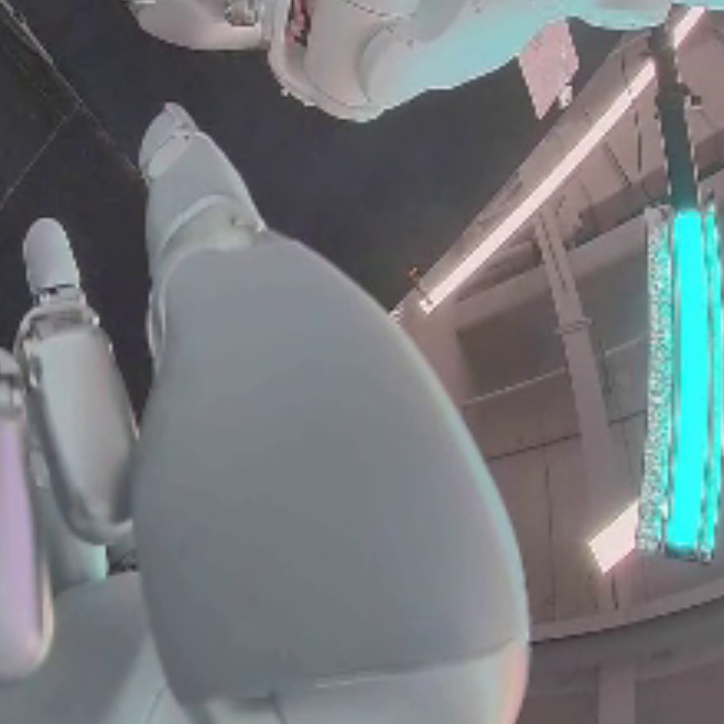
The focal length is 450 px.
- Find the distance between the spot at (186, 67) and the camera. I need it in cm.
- Around 86.8 cm.
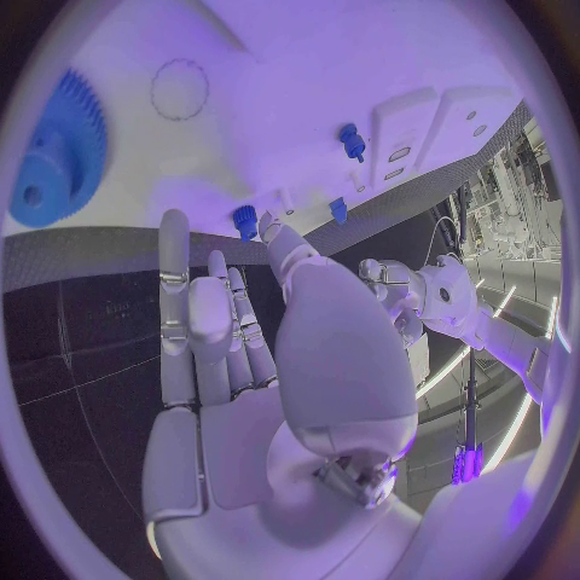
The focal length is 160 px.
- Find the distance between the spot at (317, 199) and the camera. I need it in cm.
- Around 18.2 cm.
